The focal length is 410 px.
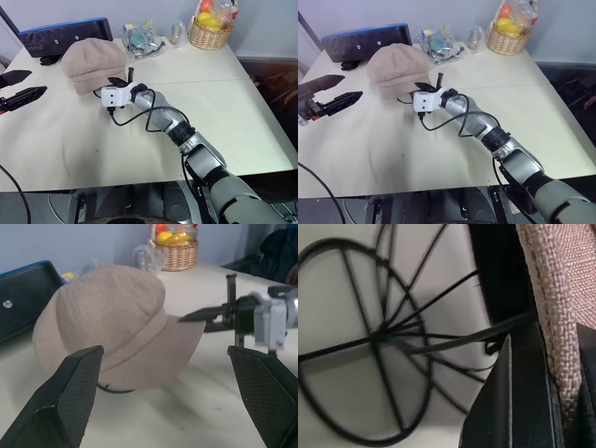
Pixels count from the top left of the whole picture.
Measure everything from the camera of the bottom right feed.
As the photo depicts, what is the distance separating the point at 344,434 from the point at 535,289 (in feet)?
0.59

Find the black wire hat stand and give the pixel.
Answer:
[367,340]

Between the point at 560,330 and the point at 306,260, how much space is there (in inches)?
7.98

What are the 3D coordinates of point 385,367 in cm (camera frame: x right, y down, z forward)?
(-3.9, 2.0, 27.1)

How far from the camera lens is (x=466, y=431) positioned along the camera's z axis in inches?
2.53

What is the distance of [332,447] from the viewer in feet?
0.72

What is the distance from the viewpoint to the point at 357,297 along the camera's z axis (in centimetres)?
26.5

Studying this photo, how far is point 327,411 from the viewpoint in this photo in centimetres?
22.3

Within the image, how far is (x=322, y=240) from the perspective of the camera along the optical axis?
10.05 inches

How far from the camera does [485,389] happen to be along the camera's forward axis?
6.9 centimetres

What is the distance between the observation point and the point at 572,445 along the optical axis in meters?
0.07

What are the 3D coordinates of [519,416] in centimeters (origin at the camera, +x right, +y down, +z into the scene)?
(1.1, 1.2, 6.4)

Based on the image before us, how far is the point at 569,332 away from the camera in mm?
70
